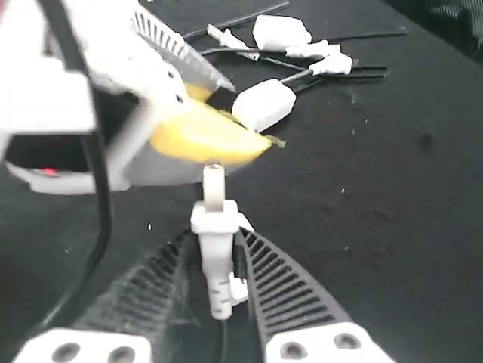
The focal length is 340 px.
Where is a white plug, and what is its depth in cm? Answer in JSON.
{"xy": [262, 105], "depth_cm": 26.2}
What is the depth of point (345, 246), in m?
0.228
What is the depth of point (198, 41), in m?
0.309
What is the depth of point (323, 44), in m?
0.322
